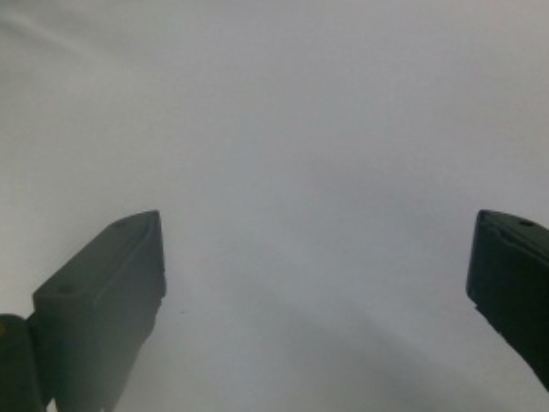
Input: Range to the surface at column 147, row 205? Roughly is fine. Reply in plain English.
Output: The camera sees the surface at column 147, row 205 at a depth of 18 cm.
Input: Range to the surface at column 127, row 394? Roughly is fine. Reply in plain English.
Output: The camera sees the surface at column 127, row 394 at a depth of 13 cm.
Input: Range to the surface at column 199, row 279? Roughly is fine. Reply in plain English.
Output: The camera sees the surface at column 199, row 279 at a depth of 15 cm.
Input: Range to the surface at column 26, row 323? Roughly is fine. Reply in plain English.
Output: The camera sees the surface at column 26, row 323 at a depth of 6 cm.
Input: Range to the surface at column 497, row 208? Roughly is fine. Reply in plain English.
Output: The camera sees the surface at column 497, row 208 at a depth of 16 cm.
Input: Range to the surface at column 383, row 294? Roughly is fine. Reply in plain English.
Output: The camera sees the surface at column 383, row 294 at a depth of 14 cm.
